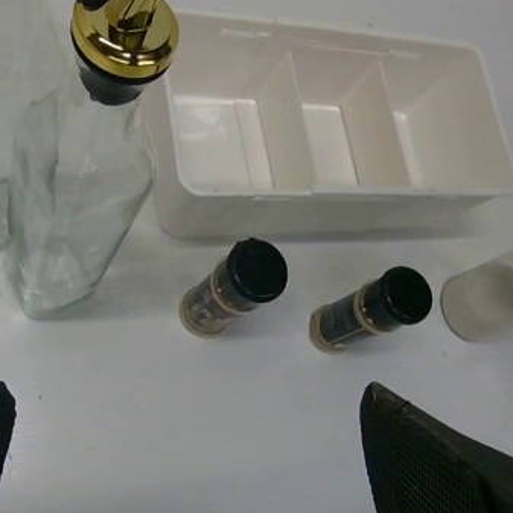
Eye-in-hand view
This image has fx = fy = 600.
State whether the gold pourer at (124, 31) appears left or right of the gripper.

left

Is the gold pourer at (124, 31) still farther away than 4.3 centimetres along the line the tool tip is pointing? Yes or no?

yes

